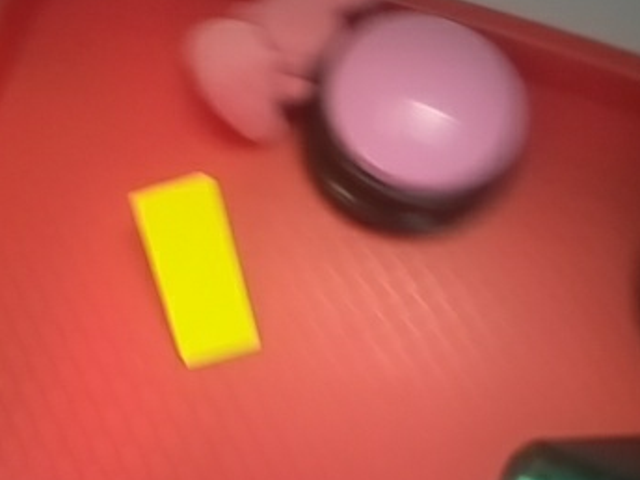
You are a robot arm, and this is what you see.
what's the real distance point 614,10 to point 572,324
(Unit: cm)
12.6 centimetres
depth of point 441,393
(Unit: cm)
23.6 centimetres
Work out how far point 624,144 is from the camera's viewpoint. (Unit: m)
0.276 metres
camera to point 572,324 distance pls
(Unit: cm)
24.9 centimetres
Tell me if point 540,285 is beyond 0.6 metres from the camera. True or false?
False
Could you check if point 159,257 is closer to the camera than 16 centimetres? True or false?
False
